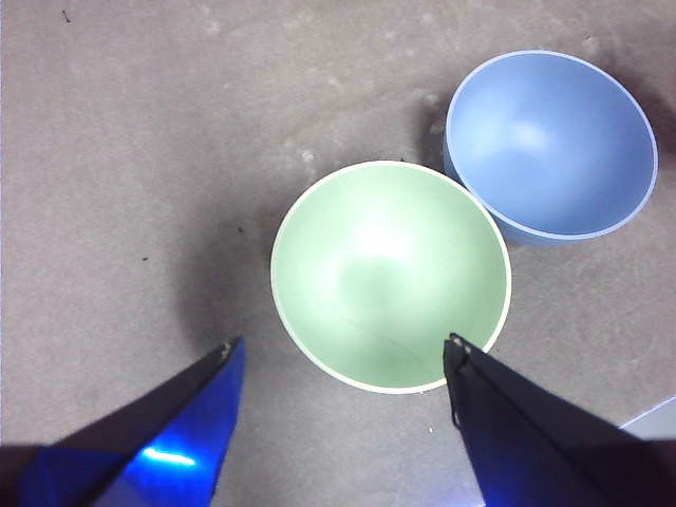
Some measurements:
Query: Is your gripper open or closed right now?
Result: Open
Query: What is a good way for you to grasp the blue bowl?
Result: Pinch its rim on the side away from the green bowl, with one finger inside and one outside.
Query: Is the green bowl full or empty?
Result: Empty
Query: Give me the range from the camera to the green bowl at x=391, y=273. Use a full sentence.
Result: Relative to the camera, the green bowl at x=391, y=273 sits at a depth of 36.8 cm.
Query: Please verify whether the lens is less than 50 cm from pixel x=475, y=207.
Result: Yes.
Query: Tell me how far into the scene pixel x=605, y=286 sits, measured from the camera. Use a full sentence.
Result: Measured from the camera, pixel x=605, y=286 is 38.3 cm away.
Query: Need the closer of pixel x=260, y=57 and pixel x=332, y=437 to the camera. Use a full sentence.
Result: Of the two, pixel x=260, y=57 and pixel x=332, y=437, the one nearest the camera is pixel x=332, y=437.
